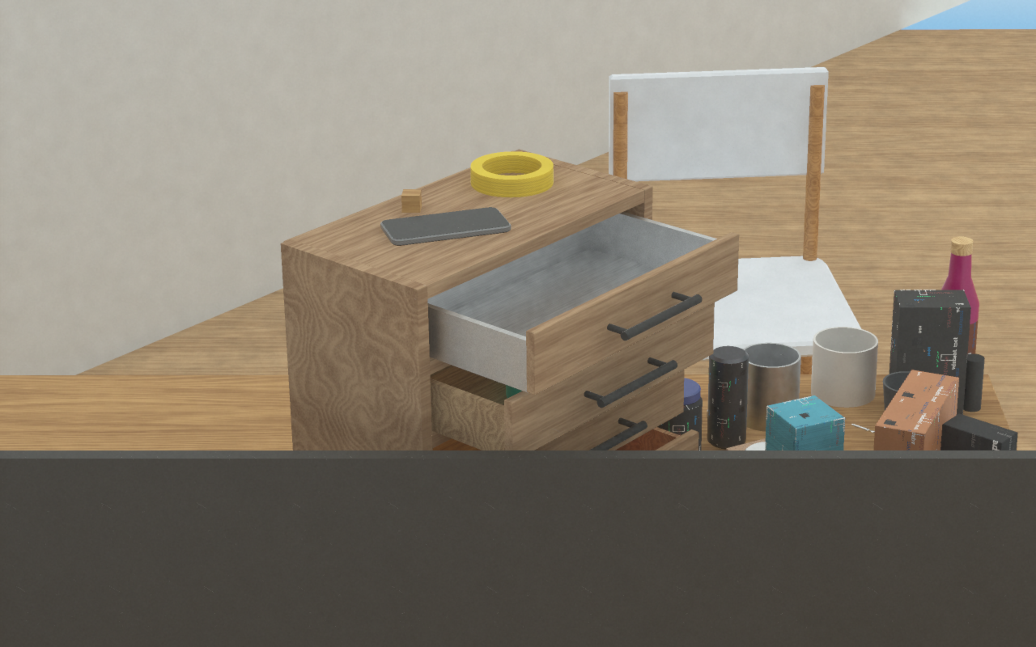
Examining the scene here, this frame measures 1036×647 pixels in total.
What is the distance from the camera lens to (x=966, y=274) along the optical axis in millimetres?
3111

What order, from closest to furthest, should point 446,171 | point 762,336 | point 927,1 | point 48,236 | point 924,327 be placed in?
point 924,327 < point 762,336 < point 48,236 < point 446,171 < point 927,1

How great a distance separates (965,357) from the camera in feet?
10.082

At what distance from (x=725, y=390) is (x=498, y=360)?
1.858 feet

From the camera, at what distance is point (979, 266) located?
5.587 metres

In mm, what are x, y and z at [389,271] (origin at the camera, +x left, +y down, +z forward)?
(148, -60, 2587)

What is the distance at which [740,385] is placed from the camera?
3.000 metres

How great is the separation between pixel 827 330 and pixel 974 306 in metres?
0.211

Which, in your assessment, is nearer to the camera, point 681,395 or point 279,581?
point 279,581

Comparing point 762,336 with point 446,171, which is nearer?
point 762,336

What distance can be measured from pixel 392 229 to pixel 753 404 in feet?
2.152

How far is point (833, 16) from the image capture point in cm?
714.7

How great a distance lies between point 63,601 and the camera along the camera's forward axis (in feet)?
8.587

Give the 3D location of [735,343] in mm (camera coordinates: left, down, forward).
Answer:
(-395, 36, 4066)

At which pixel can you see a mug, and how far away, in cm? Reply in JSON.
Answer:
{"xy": [770, 379], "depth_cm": 305.4}

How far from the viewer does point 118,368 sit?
5095 millimetres

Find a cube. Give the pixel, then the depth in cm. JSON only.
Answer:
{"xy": [411, 200], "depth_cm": 275.3}

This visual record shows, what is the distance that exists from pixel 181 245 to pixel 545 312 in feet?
8.678

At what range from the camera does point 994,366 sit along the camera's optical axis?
5.045m
